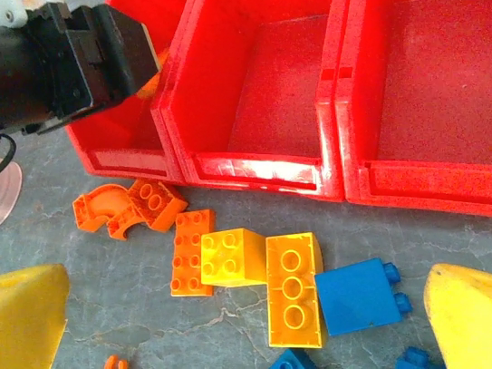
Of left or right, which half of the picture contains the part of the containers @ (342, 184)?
Right
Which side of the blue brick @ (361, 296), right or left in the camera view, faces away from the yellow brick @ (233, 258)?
Right
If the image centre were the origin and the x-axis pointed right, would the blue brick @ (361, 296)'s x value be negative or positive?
Positive
